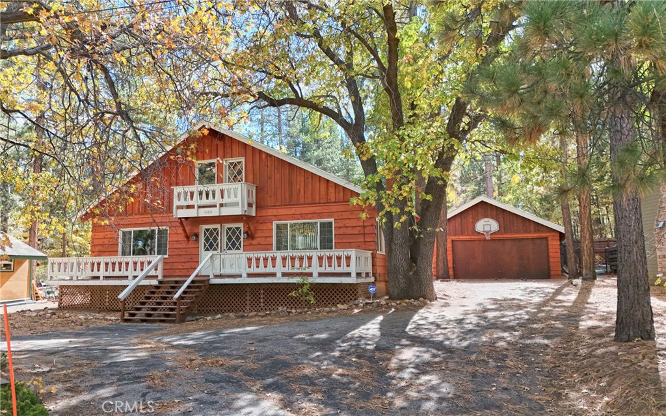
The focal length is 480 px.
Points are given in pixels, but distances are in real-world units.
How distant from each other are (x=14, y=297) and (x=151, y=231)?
951 centimetres

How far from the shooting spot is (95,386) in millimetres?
4984

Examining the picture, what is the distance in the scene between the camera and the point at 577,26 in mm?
4469

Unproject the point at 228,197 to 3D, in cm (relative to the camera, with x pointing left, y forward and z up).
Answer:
(347, 1599, 34)

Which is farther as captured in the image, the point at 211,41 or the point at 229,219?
the point at 229,219

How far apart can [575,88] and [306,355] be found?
4.86 meters

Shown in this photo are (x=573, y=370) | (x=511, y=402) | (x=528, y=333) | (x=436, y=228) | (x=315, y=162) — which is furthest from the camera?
(x=315, y=162)

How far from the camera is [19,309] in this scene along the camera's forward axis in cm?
1817

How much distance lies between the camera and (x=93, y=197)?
6.21m

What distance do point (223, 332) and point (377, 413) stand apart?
5483 mm

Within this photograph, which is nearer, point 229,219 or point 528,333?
point 528,333

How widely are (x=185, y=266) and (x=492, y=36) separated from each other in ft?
40.9

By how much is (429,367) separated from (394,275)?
21.8 feet

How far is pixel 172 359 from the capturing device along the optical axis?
6473mm

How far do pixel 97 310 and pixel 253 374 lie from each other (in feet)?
43.3

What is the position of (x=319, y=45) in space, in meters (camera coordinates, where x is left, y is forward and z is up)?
(0.33, 11.28, 3.80)

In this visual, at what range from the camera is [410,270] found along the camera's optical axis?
13.1 m

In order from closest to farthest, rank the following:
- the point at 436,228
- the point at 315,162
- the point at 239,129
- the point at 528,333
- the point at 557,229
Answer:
the point at 528,333
the point at 436,228
the point at 239,129
the point at 557,229
the point at 315,162

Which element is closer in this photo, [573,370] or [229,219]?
[573,370]

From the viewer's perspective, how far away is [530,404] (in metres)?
5.25

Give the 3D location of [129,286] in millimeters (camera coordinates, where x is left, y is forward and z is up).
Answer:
(6078, 14344, -2355)

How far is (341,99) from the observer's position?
13.8 metres

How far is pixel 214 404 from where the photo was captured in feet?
15.4
